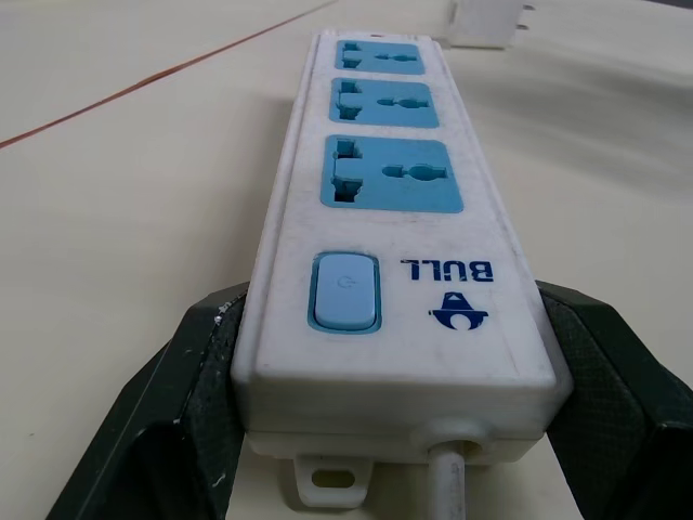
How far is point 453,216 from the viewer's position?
0.311 ft

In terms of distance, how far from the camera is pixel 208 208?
5.68 inches

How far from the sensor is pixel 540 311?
7.8 centimetres

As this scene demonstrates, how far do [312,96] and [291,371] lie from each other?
10.4 cm

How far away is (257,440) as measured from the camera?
79mm

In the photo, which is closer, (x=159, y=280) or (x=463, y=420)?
(x=463, y=420)

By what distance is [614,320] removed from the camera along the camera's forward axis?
70 mm

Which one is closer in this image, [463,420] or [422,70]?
[463,420]

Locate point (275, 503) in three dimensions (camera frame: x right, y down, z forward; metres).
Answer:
(-0.014, 0.048, 0.084)

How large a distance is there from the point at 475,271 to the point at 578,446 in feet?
0.112

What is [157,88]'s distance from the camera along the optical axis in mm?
209

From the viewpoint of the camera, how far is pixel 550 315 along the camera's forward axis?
0.256 ft

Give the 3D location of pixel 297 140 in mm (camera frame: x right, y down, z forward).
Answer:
(-14, -35, 124)

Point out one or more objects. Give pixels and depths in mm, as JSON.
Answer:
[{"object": "strip", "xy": [395, 249], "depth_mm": 86}]

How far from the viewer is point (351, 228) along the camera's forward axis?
0.295 ft

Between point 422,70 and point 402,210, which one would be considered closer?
point 402,210

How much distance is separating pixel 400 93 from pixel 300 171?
0.055 meters

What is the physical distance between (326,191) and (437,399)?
5.4 centimetres
